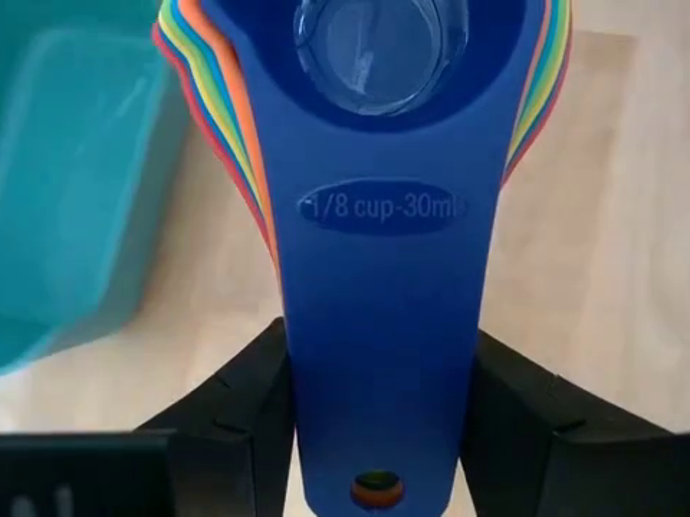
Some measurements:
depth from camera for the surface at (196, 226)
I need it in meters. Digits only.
0.258
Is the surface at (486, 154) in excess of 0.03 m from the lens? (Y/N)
Y.
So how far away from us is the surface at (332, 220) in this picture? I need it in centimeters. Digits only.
7.0
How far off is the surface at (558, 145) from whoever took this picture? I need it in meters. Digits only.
0.234
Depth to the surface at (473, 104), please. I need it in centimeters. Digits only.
6.3
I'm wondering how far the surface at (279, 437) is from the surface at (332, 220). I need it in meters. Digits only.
0.035
